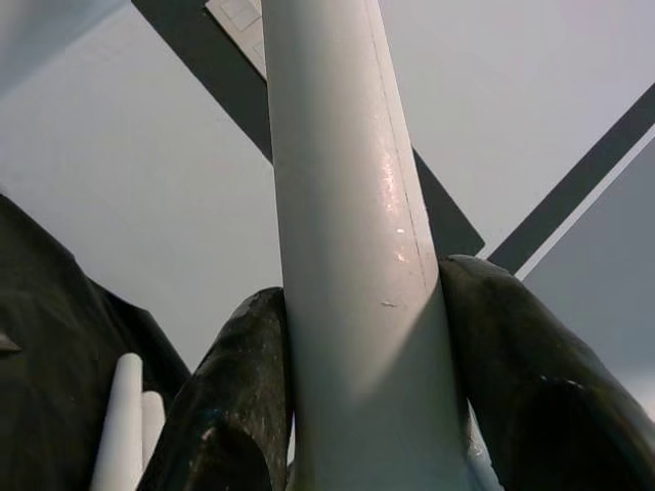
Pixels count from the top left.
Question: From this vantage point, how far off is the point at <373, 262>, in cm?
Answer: 8.2 cm or so.

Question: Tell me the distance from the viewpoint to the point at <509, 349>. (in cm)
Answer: 6.2 cm from the camera.

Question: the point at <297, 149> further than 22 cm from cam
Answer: Nope

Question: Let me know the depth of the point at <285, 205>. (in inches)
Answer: Close to 3.8 in.

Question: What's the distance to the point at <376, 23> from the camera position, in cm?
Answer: Roughly 11.0 cm from the viewpoint.

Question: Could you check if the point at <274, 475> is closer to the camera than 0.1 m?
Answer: Yep

